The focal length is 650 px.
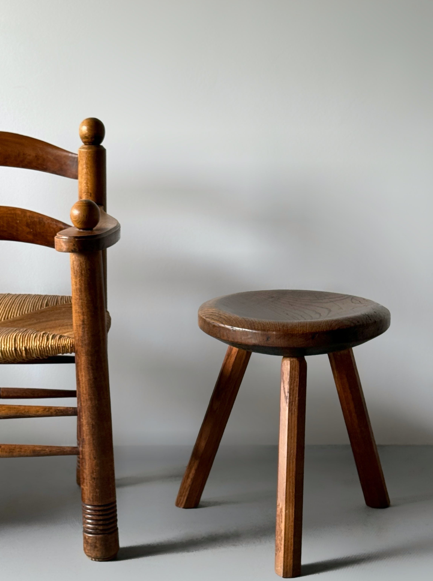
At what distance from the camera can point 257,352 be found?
3.74ft

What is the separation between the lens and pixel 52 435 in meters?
1.63

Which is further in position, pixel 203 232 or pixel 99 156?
pixel 203 232

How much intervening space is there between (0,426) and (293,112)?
104cm

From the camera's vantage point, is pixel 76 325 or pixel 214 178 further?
pixel 214 178

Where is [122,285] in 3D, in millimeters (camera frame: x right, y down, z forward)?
(-225, -11, 1576)

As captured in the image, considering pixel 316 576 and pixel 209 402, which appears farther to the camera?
pixel 209 402

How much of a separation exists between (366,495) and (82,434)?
0.60m

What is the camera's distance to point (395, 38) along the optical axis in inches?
58.4

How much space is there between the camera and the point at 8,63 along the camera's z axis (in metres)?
1.48

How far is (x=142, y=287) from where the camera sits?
158 centimetres

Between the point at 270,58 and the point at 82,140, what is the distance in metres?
0.48

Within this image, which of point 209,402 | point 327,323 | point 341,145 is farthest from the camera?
point 341,145

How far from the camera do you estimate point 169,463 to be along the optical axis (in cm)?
153

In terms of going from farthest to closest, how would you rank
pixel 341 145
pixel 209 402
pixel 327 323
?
pixel 341 145
pixel 209 402
pixel 327 323

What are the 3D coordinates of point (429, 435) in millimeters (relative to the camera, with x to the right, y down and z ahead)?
(540, 368, 1628)

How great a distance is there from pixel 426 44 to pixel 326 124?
0.95ft

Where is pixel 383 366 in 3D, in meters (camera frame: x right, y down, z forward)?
(0.42, 0.19, 1.61)

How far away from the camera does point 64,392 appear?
1.32m

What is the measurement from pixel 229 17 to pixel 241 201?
411mm

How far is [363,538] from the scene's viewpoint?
3.90 feet

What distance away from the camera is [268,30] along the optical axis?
1.48 metres

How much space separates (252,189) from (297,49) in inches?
13.0
